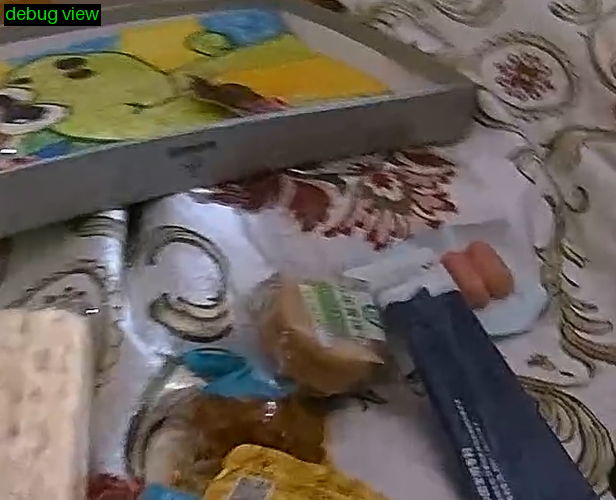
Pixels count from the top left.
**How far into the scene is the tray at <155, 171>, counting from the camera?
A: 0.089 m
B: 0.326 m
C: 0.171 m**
B: 0.326 m

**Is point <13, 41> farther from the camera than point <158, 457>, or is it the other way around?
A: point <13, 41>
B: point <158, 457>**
A: point <13, 41>

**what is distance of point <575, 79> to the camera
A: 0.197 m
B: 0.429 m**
B: 0.429 m

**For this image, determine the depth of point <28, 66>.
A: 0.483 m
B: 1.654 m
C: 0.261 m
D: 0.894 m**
A: 0.483 m

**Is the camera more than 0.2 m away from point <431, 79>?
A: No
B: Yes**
B: Yes

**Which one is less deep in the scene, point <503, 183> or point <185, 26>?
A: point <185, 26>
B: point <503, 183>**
B: point <503, 183>

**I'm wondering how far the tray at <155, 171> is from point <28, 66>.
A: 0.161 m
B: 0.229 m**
B: 0.229 m

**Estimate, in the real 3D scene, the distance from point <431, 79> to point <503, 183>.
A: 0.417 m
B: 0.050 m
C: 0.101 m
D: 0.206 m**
C: 0.101 m

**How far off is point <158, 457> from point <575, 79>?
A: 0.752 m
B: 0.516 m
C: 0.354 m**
C: 0.354 m

